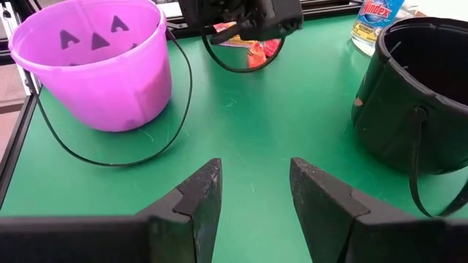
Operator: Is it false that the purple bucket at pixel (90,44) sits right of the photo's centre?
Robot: Yes
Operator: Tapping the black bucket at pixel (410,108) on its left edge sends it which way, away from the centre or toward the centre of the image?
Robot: Away from the centre
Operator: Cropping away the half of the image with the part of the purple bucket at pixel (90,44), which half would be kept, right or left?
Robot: Right
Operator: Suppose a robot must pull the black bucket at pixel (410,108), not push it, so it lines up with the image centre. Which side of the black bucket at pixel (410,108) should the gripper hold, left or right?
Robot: Left
